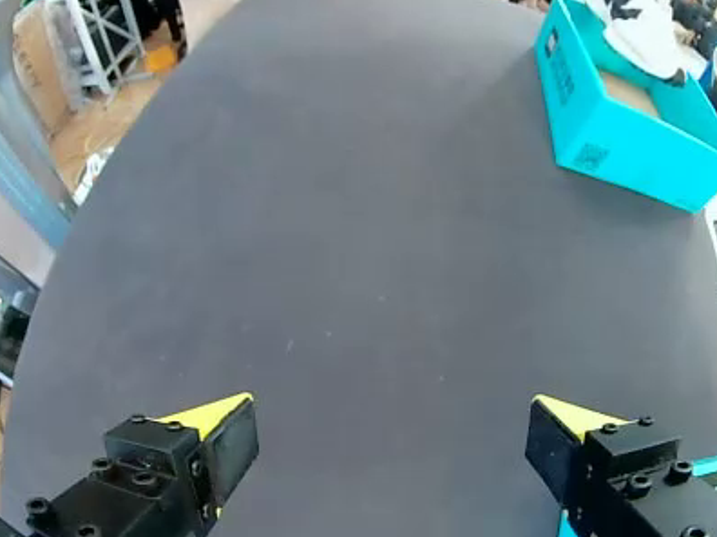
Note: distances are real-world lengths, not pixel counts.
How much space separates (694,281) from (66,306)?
86.0cm

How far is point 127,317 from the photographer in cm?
36.3

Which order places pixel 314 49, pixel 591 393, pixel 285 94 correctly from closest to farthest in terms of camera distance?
pixel 591 393, pixel 285 94, pixel 314 49

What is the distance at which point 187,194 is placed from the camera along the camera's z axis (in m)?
0.434

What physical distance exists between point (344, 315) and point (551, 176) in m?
0.343

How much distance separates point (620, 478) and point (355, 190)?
1.358 ft

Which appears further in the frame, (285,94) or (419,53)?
(419,53)

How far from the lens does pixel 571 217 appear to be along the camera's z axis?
441 millimetres

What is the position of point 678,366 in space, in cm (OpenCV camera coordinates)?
(40.8, 13.0, 35.2)

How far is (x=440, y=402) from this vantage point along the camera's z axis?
0.341 m

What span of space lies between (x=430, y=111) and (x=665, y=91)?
54.7cm

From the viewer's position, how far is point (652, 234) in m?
0.439

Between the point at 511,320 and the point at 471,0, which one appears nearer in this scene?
the point at 511,320

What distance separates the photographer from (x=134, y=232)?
16.10 inches

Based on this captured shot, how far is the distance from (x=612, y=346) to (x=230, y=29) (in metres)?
0.820

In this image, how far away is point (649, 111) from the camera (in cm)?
57.0

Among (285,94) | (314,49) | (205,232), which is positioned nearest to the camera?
(205,232)

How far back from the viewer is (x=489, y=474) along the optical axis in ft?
1.014

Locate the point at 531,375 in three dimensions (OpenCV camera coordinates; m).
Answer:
(0.176, 0.111, 0.353)

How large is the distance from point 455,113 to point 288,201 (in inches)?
11.00

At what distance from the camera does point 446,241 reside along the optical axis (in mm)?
418

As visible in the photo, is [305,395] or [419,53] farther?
[419,53]

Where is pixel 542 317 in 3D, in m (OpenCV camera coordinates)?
(0.200, 0.054, 0.381)
